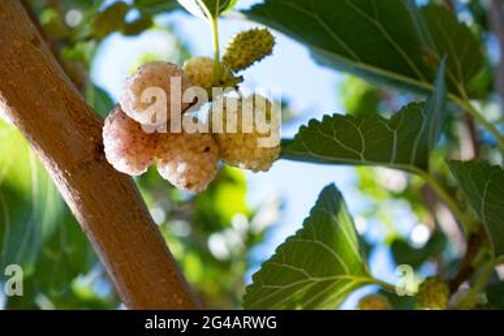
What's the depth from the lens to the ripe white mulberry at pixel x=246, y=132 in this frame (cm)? 25.3 centimeters
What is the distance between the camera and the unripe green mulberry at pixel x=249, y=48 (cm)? 27.3 centimeters
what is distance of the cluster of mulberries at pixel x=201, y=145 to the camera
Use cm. 24.9 centimeters
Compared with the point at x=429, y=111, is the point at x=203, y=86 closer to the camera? Yes
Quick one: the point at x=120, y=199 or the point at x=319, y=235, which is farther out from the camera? The point at x=319, y=235
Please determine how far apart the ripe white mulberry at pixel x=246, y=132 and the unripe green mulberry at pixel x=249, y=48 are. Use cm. 2.7 centimeters
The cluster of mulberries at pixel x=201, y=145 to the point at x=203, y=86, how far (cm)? 2.1 centimeters
